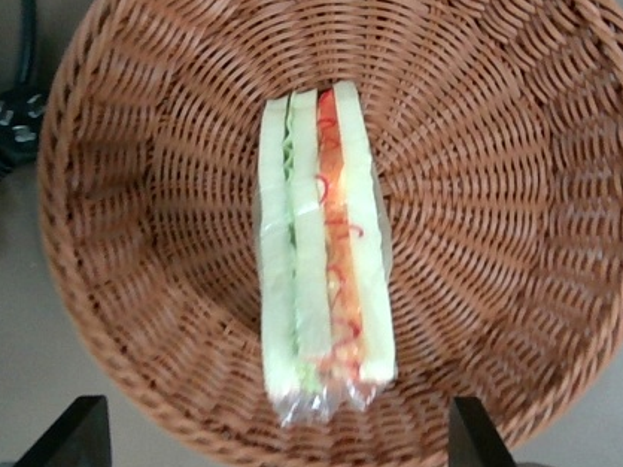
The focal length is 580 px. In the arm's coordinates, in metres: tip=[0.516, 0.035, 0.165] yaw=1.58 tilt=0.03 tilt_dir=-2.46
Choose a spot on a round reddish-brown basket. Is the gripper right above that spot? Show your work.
Round reddish-brown basket: pixel (497, 63)
Going straight down, the gripper lands at: (295, 345)
Gap right in the picture ≈ 0.098 m
Gap up in the picture ≈ 0.111 m
Picture right, in the arm's axes = (cos(yaw), sin(yaw)) = (cos(1.58), sin(1.58)) = (-0.009, 1.000)
Picture up, in the arm's axes = (-sin(yaw), cos(yaw)) = (-1.000, -0.009)
Move = gap right × picture right + gap up × picture up = 0.098 × (-0.009, 1.000) + 0.111 × (-1.000, -0.009) = (-0.112, 0.097) m
New position = tip + move = (0.516, 0.035) + (-0.112, 0.097) = (0.404, 0.132) m
Length of the move = √((-0.112)² + 0.097²) = 0.148 m
Lined up (within 0.02 m)? 0.148 ≥ 0.02, so no
